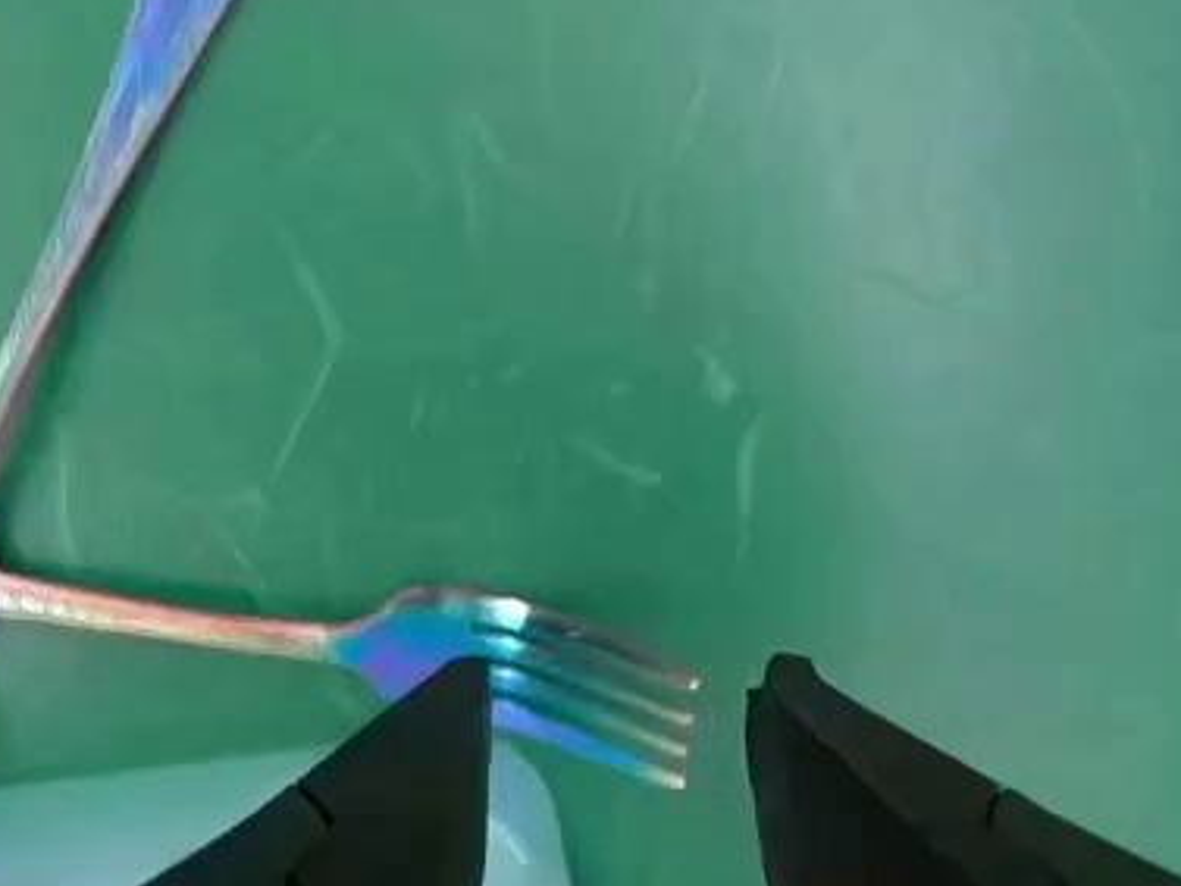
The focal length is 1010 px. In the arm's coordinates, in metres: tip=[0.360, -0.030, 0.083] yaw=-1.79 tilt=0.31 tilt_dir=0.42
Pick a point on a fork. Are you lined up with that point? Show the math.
Fork: pixel (584, 696)
Spot straight below the gripper: (657, 582)
Error right in the image ≈ -0.013 m
Error up in the image ≈ -0.022 m
Image right, in the arm's axes = (cos(yaw), sin(yaw)) = (cos(-1.79), sin(-1.79)) = (-0.217, -0.976)
Image up, in the arm's axes = (-sin(yaw), cos(yaw)) = (0.976, -0.217)
Move = error right × image right + error up × image up = -0.013 × (-0.217, -0.976) + (-0.022) × (0.976, -0.217) = (-0.019, 0.017) m
Target = tip + move = (0.360, -0.030) + (-0.019, 0.017) = (0.341, -0.013) m
Distance to move = √((-0.019)² + 0.017²) = 0.025 m
Lined up (within 0.02 m)? 0.025 ≥ 0.02, so no
